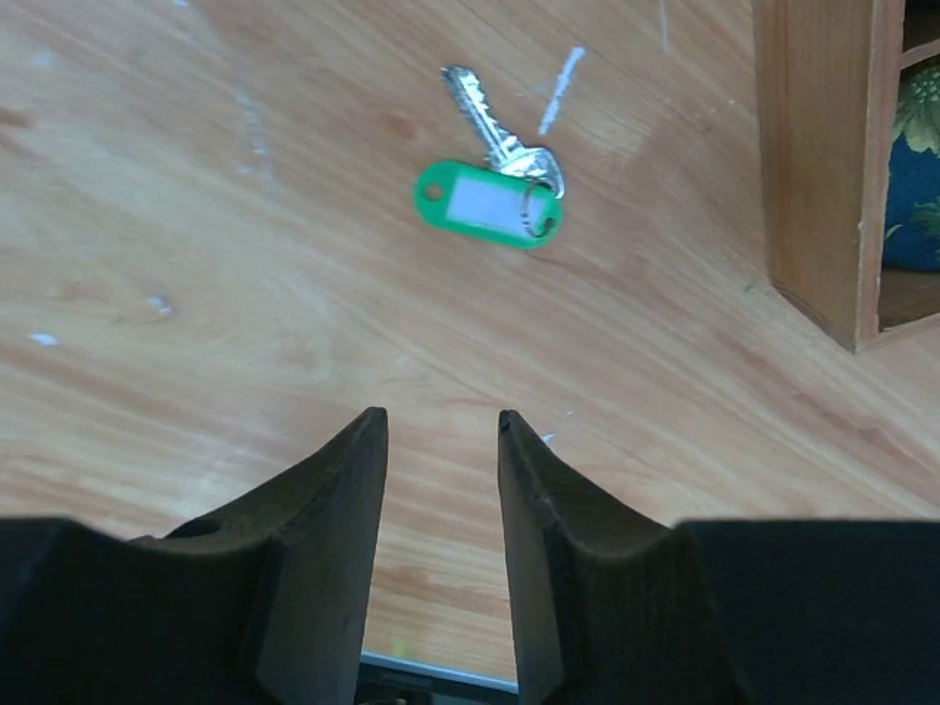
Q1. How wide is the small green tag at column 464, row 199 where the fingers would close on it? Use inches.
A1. about 0.8 inches

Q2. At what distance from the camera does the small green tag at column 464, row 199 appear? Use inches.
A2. about 7.1 inches

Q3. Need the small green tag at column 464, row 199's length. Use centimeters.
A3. about 4.8 centimeters

